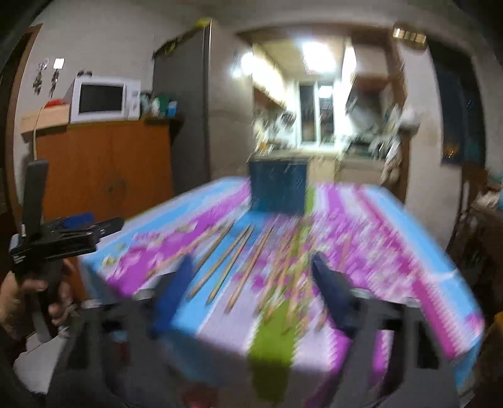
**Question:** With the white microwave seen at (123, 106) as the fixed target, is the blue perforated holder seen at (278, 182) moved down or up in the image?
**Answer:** Up

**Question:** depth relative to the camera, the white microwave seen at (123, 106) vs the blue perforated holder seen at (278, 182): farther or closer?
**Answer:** Farther

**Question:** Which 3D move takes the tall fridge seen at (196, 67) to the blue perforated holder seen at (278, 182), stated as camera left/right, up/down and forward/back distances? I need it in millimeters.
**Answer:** 411mm to the right, 825mm down and 499mm back

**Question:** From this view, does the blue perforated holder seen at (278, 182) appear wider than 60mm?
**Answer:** Yes

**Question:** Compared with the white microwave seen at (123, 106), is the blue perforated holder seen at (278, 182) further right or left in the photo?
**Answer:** Right

